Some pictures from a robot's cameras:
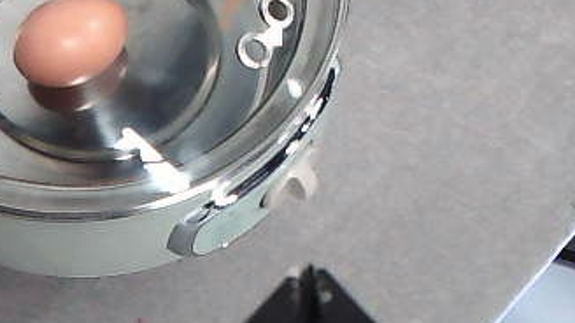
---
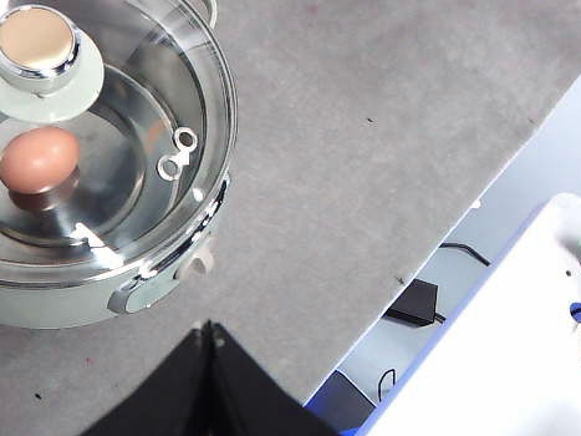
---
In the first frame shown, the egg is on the left.
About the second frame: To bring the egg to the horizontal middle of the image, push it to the right.
